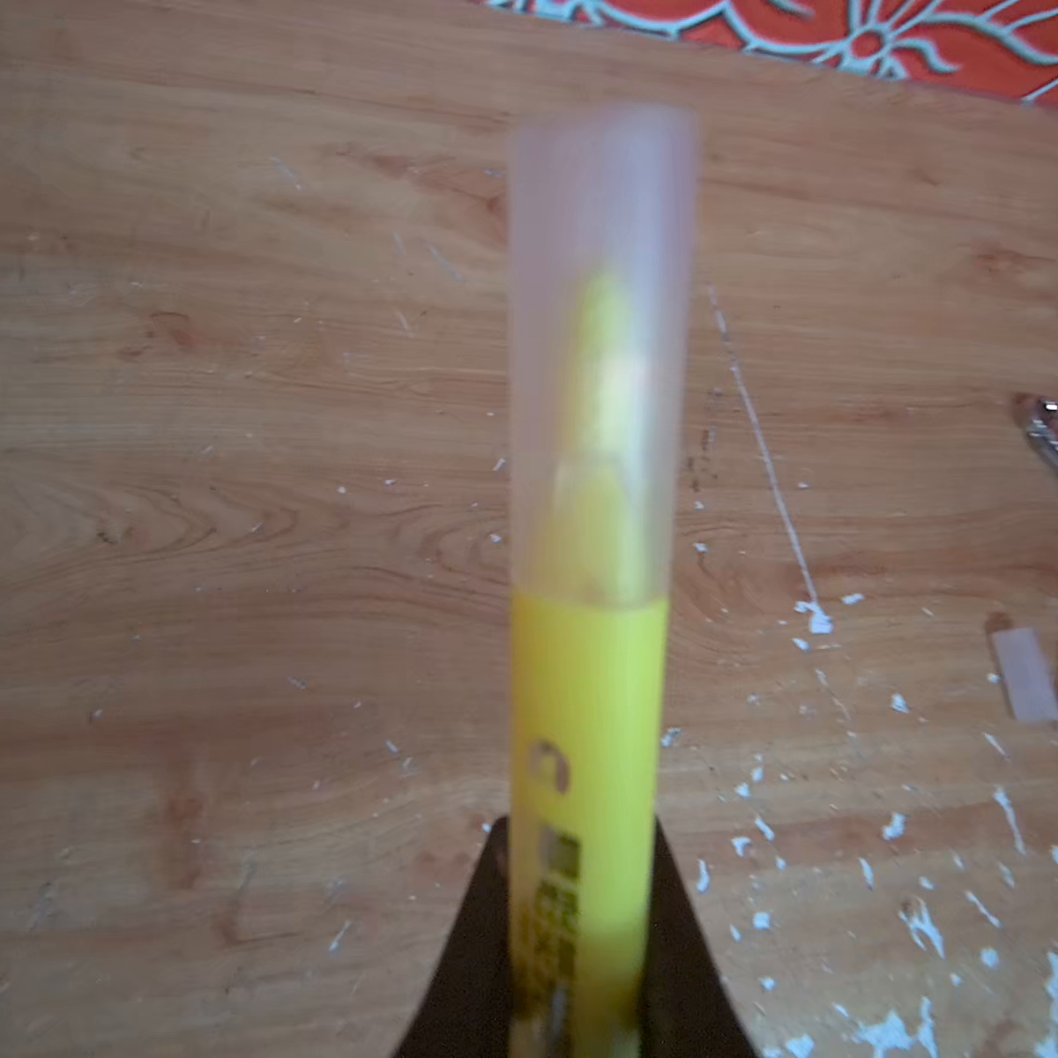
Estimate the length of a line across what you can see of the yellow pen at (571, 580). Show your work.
Physical span ~ 1.5 cm
Edges: (511, 577), (668, 586)
Apparent span = sqrt((668 - 511)**2 + (586 - 577)**2) = 157 px
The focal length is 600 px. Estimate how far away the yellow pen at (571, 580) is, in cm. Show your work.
Distance from the camera = focal length * physical span / apparent span = 600 * 1.5 / 157 = 5.7 cm
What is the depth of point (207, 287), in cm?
26.2
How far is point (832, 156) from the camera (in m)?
0.378
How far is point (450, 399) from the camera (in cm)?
26.3
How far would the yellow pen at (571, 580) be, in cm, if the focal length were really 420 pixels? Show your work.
Distance from the camera = focal length * physical span / apparent span = 420 * 1.5 / 157 = 4.0 cm
